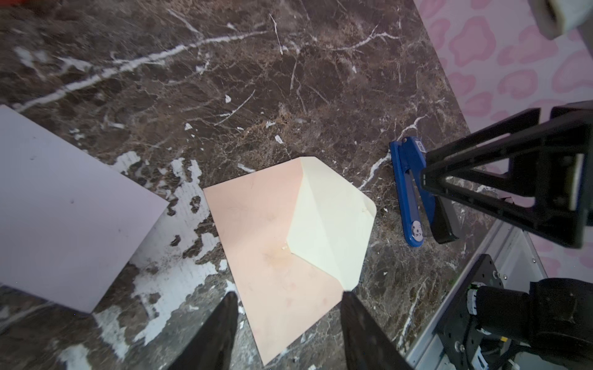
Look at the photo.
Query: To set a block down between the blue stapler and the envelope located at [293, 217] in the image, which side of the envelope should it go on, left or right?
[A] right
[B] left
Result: [A]
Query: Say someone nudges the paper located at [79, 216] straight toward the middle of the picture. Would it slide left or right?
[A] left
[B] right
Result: [B]
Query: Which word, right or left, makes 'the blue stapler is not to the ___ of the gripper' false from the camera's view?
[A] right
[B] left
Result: [A]
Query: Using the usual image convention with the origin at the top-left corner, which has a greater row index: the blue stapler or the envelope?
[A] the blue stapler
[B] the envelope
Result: [B]
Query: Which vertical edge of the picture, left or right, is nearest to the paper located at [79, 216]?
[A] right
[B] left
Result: [B]
